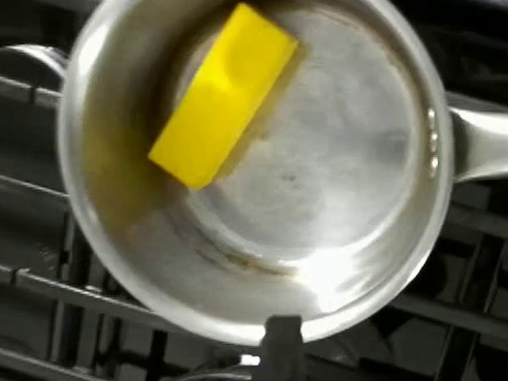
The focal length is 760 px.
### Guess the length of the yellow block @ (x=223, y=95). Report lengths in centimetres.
8.3 cm

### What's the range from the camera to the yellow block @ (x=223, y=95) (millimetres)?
336 mm

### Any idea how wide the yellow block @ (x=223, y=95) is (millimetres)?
32 mm

